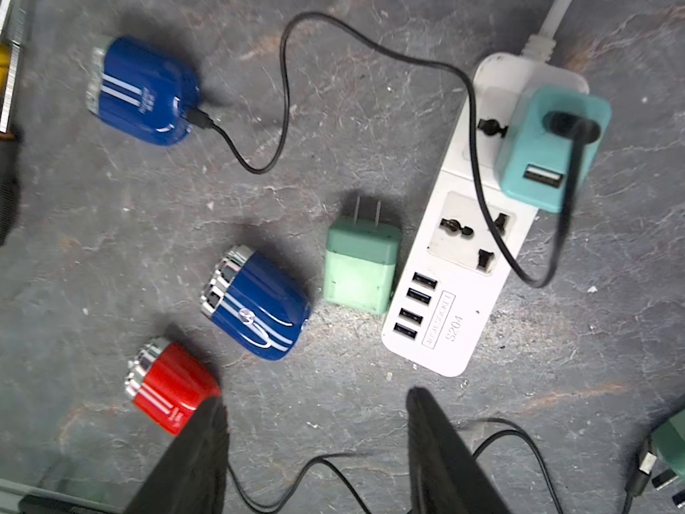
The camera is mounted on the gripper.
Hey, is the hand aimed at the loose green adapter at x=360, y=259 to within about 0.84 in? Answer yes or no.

No

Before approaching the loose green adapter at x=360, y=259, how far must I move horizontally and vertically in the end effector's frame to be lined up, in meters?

right: 0.026, then down: 0.043

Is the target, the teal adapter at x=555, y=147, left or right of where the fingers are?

right

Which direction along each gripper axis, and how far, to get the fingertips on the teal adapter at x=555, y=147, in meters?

right: 0.087, then up: 0.040, then forward: 0.077

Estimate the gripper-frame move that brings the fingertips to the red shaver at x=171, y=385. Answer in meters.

left: 0.107, then down: 0.159, then forward: 0.146

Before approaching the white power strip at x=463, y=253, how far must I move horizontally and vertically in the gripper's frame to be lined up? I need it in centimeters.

right: 7.8, then down: 2.8

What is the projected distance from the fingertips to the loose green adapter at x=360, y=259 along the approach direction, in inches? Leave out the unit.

5.2

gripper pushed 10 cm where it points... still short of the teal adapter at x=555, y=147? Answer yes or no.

No

